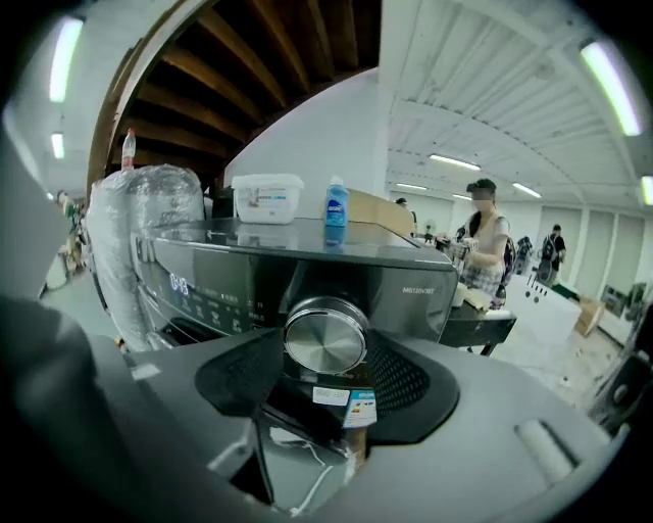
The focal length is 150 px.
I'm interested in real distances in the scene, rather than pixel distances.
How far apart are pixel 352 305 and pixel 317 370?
58 millimetres

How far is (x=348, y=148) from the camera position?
1353 millimetres

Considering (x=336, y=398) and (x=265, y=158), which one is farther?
(x=265, y=158)

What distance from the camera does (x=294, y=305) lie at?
11.6 cm

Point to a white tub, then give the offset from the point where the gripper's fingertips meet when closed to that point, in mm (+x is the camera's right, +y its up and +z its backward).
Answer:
(268,198), offset (-121, 182, -206)

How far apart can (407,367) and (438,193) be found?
21.401 feet

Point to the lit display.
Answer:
(179, 284)

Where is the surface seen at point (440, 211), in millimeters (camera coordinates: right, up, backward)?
(4448, 1800, -5140)

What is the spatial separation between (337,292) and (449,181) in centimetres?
624.5

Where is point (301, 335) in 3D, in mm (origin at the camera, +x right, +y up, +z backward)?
(-20, -61, -111)

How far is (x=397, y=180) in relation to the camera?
513.1 cm

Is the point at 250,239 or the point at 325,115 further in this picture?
the point at 325,115

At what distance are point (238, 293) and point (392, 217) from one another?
915mm

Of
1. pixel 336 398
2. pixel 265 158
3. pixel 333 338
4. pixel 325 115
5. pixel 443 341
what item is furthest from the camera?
pixel 265 158

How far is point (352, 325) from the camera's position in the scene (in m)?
0.100

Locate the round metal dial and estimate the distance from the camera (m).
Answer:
(327, 337), 0.100 m

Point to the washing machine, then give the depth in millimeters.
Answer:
(245, 267), 119 millimeters

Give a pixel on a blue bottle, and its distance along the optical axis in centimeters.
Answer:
[337,208], 34.2 centimeters

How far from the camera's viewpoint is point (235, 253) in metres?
0.119

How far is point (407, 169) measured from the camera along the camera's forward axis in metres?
4.235

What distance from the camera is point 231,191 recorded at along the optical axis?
105.1cm

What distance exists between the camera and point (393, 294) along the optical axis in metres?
0.107
